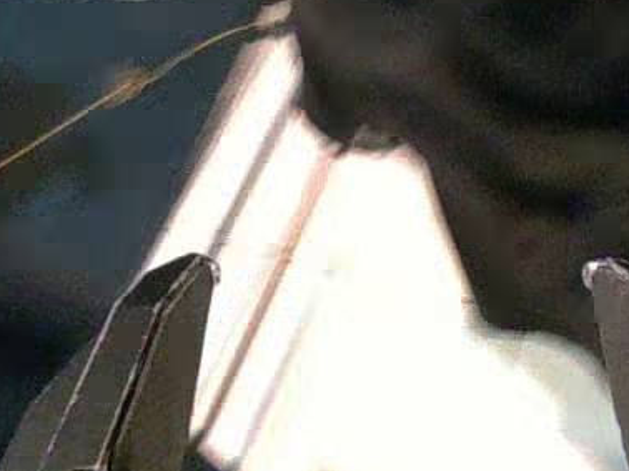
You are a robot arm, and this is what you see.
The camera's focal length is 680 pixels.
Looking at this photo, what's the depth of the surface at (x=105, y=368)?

3.2 in

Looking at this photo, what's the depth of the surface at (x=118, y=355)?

3.3 in

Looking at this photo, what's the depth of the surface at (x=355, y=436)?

37.1 in

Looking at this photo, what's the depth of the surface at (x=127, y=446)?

2.9 in

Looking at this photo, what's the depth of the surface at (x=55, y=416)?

3.0 in

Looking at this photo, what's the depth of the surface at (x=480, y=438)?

34.8 in

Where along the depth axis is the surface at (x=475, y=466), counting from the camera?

34.4 in

